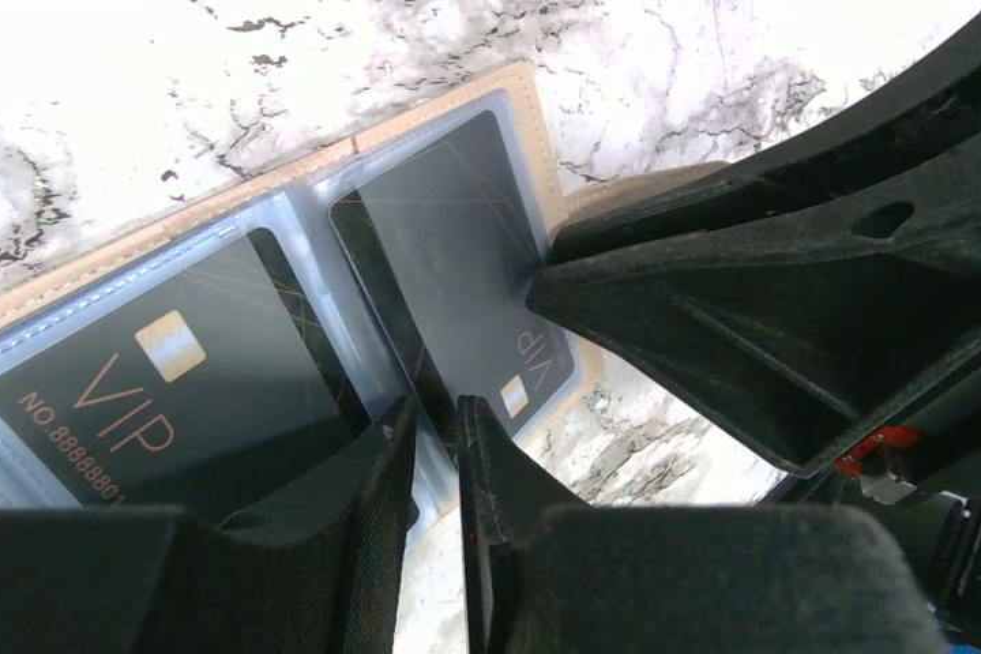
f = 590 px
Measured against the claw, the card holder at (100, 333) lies left.
